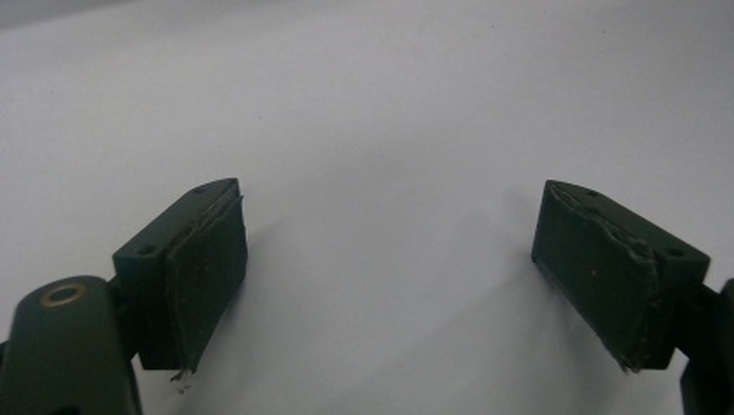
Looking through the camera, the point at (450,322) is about 0.09 m away.
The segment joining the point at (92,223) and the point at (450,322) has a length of 0.10 m.
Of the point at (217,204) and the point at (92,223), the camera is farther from the point at (92,223).
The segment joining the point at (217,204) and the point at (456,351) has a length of 0.06 m.
